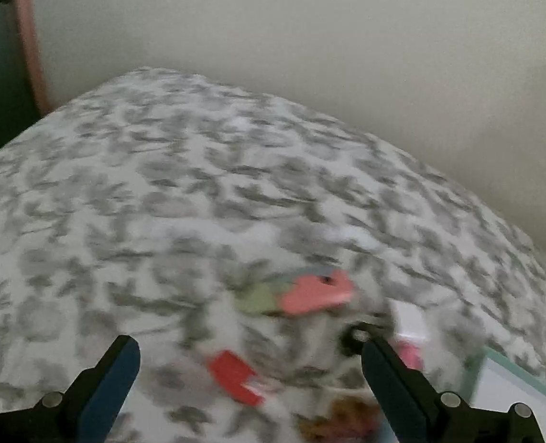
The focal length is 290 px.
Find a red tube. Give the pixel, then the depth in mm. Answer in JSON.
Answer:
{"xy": [236, 377], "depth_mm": 196}

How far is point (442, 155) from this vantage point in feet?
1.544

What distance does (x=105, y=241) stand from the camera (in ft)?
0.920

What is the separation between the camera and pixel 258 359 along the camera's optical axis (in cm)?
22.7

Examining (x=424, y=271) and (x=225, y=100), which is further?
(x=225, y=100)

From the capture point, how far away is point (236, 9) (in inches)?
19.06

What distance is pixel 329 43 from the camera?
45.7 centimetres

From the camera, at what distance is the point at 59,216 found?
0.295 m

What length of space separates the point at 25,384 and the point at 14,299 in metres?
0.099

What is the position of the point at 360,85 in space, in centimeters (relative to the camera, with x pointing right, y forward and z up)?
(16.1, 47.8, 24.9)

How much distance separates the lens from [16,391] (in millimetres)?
157

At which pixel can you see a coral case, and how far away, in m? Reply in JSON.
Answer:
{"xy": [313, 296], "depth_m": 0.253}

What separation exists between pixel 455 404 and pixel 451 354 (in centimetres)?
24.4

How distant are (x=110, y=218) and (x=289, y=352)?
244 millimetres

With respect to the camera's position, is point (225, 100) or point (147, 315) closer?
point (147, 315)

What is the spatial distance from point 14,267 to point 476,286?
1.859 feet

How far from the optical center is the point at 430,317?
0.891ft

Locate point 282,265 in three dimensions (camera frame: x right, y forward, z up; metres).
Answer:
(0.010, 0.291, -0.044)

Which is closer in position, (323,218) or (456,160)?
(323,218)
